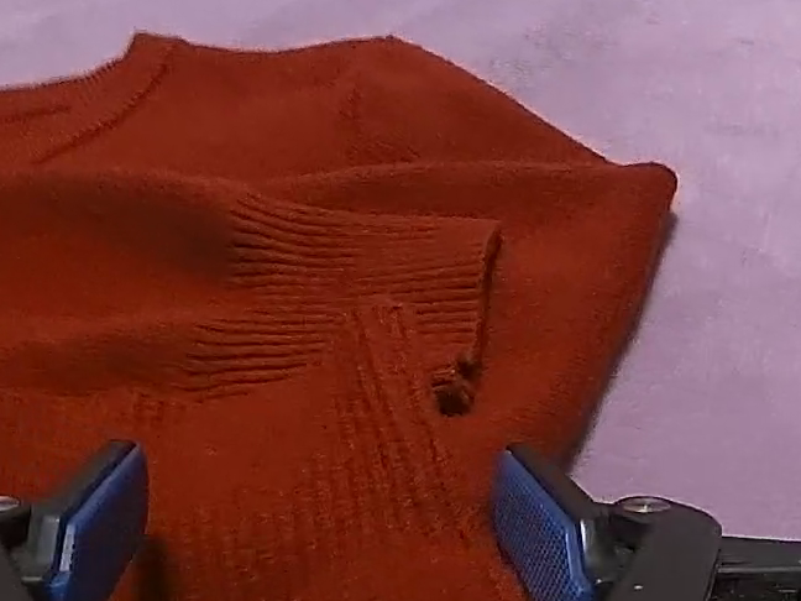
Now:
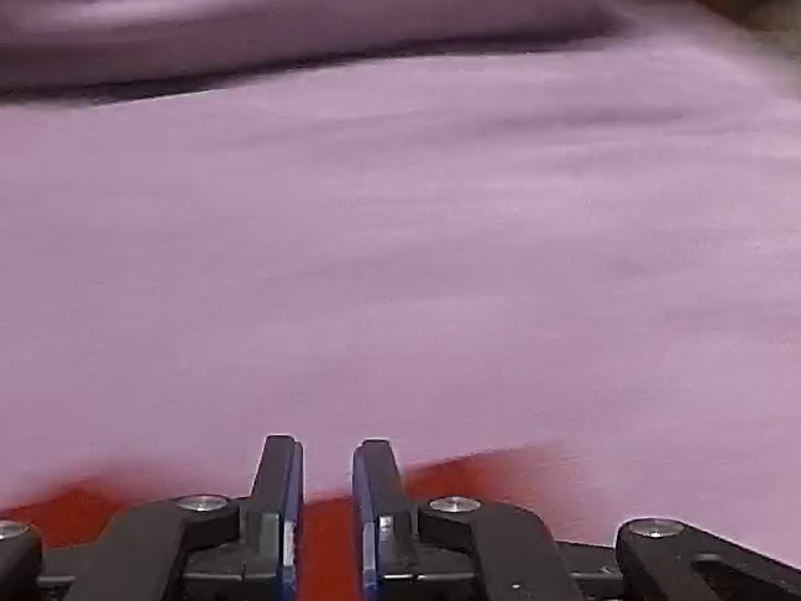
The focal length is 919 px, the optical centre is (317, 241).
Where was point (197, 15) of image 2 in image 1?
out of view
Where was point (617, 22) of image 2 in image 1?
out of view
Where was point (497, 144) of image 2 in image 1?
out of view
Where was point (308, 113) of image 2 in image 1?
out of view
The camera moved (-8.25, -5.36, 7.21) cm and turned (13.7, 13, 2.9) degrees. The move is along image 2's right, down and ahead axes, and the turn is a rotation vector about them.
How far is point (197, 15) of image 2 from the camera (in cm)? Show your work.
Match in image 1: out of view, so can't triangulate
Estimated depth ≈ 62.4 cm
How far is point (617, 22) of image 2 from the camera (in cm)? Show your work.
Match in image 1: out of view, so can't triangulate
Estimated depth ≈ 71.5 cm
